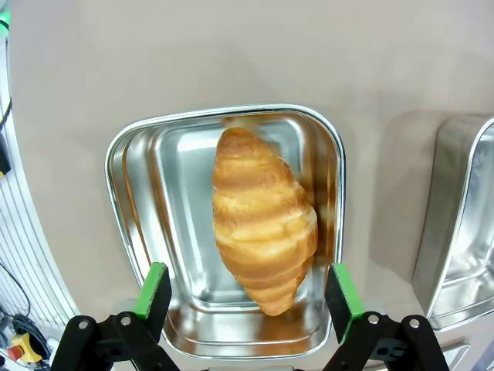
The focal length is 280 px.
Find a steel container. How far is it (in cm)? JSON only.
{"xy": [143, 194], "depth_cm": 17.7}
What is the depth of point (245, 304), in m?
0.233
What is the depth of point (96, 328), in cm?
8.3
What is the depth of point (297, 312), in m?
0.218
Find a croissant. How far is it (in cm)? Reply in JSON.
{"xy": [262, 224], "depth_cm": 16.2}
